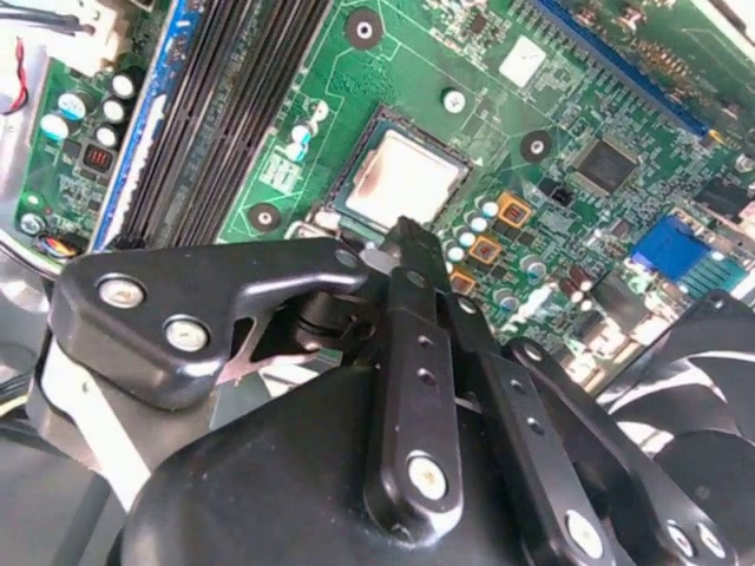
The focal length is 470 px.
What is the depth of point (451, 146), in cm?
17.1
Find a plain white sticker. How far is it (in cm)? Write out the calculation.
Pixel: (525, 58)
Endpoints: (509, 52), (536, 72)
Apparent span = √((536 - 509)² + (72 - 52)²) = 34 px
True span ≈ 1.2 cm
Distance = focal length · true span / apparent span = 470 · 1.2 / 34 = 16.6 cm
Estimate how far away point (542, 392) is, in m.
0.110
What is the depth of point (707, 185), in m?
0.187
